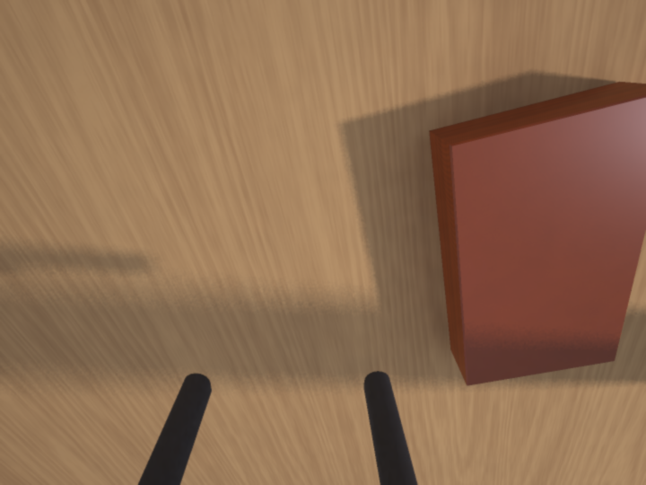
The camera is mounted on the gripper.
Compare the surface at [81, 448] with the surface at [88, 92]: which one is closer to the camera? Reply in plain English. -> Between the surface at [81, 448] and the surface at [88, 92], the one closer to the camera is the surface at [88, 92].
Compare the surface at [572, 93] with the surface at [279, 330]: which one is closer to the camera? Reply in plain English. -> Between the surface at [572, 93] and the surface at [279, 330], the one closer to the camera is the surface at [572, 93].
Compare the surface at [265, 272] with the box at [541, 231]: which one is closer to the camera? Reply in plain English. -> Between the surface at [265, 272] and the box at [541, 231], the one closer to the camera is the box at [541, 231].
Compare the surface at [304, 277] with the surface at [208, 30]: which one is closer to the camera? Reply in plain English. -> Between the surface at [304, 277] and the surface at [208, 30], the one closer to the camera is the surface at [208, 30].
